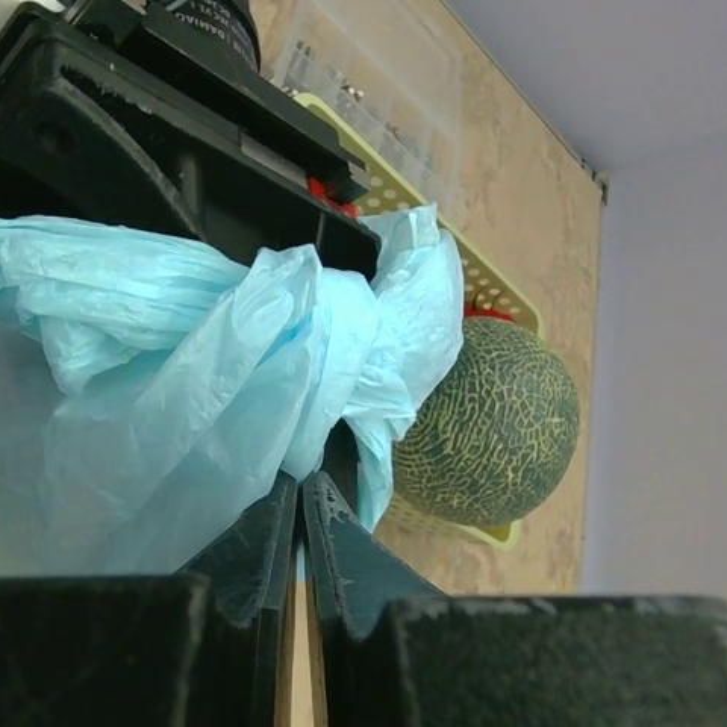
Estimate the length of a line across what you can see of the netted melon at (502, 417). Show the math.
Real span ≈ 10.6 cm
Opposite edges: (447, 518), (543, 344)
Span in the image = sqrt((543 - 447)^2 + (518 - 344)^2) = 199 px
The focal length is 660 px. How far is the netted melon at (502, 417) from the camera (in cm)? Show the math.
Depth = focal length * real span / span in the image = 660 * 10.6 / 199 = 35.2 cm
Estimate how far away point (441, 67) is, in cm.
66.9
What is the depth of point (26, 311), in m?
0.110
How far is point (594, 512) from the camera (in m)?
0.739
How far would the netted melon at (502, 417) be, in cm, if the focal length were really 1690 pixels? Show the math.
Depth = focal length * real span / span in the image = 1690 * 10.6 / 199 = 90.0 cm
